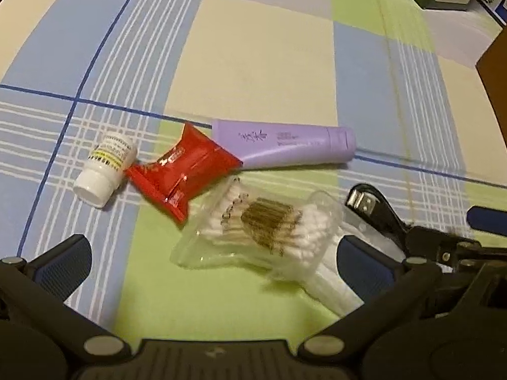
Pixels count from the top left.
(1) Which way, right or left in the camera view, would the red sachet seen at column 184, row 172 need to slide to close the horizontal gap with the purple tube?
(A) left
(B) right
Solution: (B) right
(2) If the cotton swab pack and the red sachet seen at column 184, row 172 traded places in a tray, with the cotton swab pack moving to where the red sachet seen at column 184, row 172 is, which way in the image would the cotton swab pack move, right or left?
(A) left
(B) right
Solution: (A) left
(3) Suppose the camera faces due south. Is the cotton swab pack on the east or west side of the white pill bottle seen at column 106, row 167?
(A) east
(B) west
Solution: (B) west
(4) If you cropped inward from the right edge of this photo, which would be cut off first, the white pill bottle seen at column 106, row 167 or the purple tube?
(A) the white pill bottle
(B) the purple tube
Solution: (B) the purple tube
